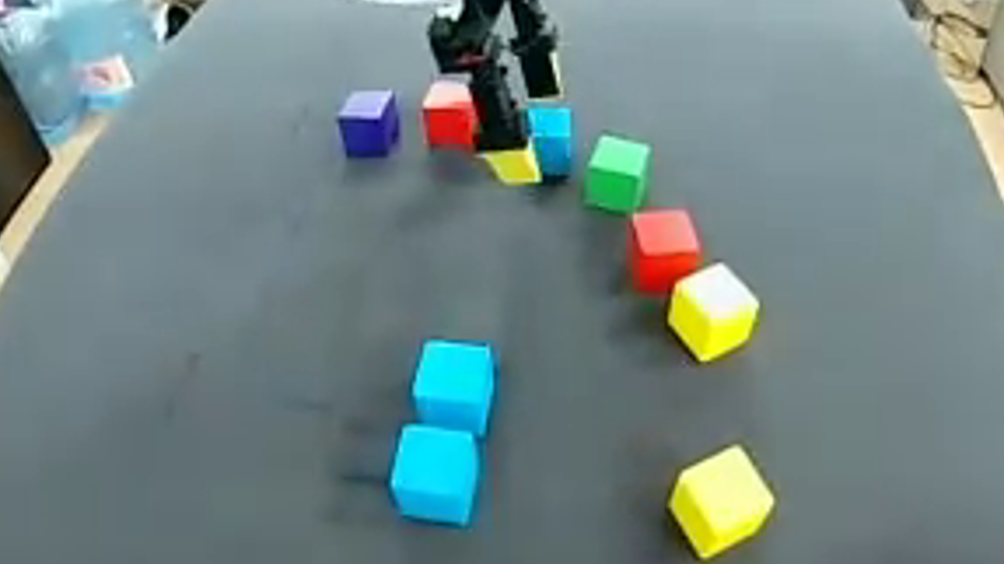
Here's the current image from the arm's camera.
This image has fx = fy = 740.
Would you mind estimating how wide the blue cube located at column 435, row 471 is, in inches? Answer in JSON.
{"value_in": 1.4}
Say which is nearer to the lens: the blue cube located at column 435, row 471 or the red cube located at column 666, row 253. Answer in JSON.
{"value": "blue cube"}
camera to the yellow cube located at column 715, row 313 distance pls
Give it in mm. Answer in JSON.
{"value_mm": 331}
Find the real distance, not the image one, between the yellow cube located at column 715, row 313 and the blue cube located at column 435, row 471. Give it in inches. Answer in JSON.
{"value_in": 5.9}
